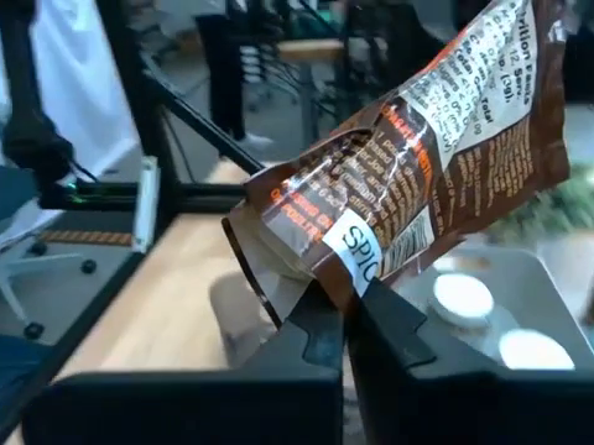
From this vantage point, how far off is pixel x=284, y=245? 9.1 cm
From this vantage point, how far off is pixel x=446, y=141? 10.7 cm
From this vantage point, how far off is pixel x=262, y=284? 9.8 cm
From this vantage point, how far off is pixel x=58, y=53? 227.5 cm
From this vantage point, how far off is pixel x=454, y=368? 5.7 cm
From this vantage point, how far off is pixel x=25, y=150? 65.5 cm
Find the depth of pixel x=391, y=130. 10.1 cm
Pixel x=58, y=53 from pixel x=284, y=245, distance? 274.7 cm
